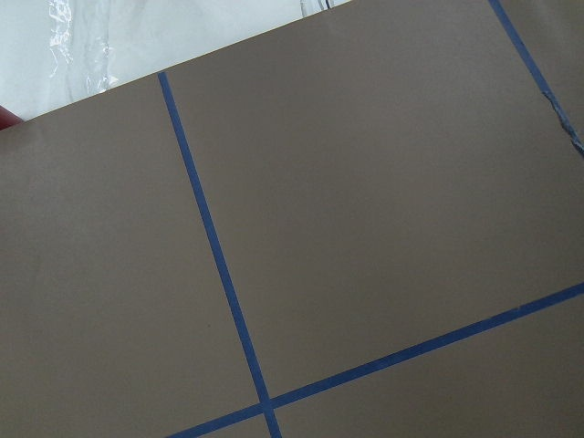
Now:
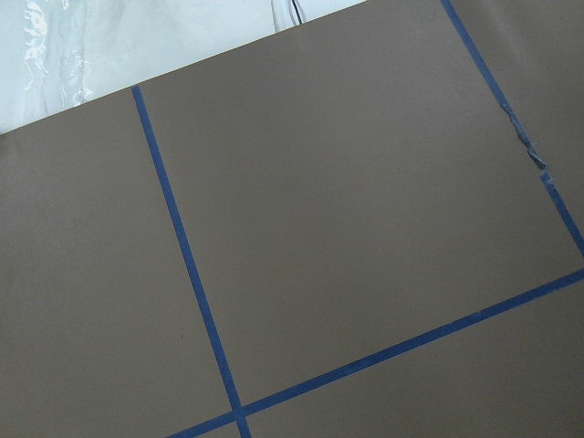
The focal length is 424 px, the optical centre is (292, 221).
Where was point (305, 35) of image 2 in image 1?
[335, 19]
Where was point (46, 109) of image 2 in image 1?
[70, 95]
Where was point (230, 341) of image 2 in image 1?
[258, 333]
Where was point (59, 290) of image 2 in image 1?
[85, 278]
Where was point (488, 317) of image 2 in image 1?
[529, 312]
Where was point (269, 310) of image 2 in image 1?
[299, 302]
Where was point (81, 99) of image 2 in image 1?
[106, 86]
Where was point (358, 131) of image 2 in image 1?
[391, 118]
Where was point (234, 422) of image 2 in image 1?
[262, 415]
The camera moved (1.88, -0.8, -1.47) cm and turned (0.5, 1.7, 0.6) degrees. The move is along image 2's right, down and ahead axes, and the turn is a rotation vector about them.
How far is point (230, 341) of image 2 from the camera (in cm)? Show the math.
Match in image 1: (258, 333)
Lens distortion: small
Without the rotation = (258, 333) rotated by (-0.5, -1.7, -0.6) degrees = (246, 338)
Parallax in x = 246 - 230 = 16 px
Pixels from centre = 246 - 292 = -46 px
Depth = (focal length * move right - pixels from centre * move ahead) / parallax = (424 * 1.88 - (-46) * (-1.47)) / 16 = (797.12 - 67.62) / 16 = 729.5 / 16 = 45.6 cm
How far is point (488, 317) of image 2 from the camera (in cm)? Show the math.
Match in image 1: (529, 312)
Lens distortion: small
Without the rotation = (529, 312) rotated by (-0.5, -1.7, -0.6) degrees = (514, 312)
Parallax in x = 514 - 488 = 26 px
Pixels from centre = 514 - 292 = 222 px
Depth = (focal length * move right - pixels from centre * move ahead) / parallax = (424 * 1.88 - 222 * (-1.47)) / 26 = (797.12 - (-326.34)) / 26 = 1123.46 / 26 = 43.2 cm
